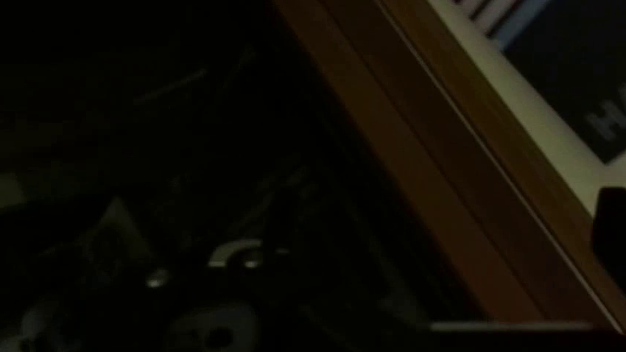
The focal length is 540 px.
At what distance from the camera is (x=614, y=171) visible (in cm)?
26.7

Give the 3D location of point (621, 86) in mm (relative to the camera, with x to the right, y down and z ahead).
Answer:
(150, -43, 252)

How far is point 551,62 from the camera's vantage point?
27.1 centimetres

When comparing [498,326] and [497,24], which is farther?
[497,24]

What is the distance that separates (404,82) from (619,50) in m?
0.117

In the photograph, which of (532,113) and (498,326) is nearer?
(498,326)

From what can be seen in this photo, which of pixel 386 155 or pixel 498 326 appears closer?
pixel 498 326

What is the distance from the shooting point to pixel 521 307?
29.9 cm

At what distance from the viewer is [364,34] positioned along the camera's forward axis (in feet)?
1.084

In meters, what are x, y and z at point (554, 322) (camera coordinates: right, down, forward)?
(0.133, 0.080, 0.292)

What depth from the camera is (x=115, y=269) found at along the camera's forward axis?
3.725 feet

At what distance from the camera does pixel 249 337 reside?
0.119 m

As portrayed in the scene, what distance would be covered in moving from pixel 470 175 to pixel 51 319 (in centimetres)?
123.7

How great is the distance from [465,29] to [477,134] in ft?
0.198

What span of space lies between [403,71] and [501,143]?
0.071 meters

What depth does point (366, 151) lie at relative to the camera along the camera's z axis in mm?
321

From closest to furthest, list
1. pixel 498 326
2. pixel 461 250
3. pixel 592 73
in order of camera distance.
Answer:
1. pixel 498 326
2. pixel 592 73
3. pixel 461 250

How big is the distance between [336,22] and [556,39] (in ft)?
0.447

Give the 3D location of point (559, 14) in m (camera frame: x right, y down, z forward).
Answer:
(0.123, -0.081, 0.260)

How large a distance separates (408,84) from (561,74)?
0.087 m

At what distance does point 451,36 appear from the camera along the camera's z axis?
12.07 inches

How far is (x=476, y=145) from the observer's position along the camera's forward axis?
30.2 cm

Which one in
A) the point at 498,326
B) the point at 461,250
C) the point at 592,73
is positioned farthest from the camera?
the point at 461,250
